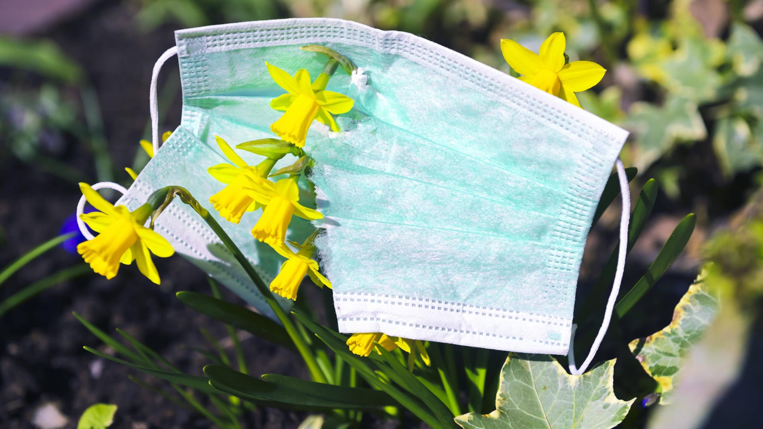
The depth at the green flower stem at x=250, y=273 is 11.0 inches.
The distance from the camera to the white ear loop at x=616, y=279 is 9.8 inches.
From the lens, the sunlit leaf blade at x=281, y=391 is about 10.7 inches away.
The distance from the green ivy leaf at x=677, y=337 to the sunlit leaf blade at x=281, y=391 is 6.4 inches.
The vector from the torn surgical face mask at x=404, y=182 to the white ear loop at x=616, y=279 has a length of 3.3 inches.
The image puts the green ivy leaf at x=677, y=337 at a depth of 11.4 inches.
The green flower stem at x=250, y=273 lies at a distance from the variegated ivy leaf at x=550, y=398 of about 5.1 inches.
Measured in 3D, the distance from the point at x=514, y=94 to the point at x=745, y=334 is 4.2 inches.
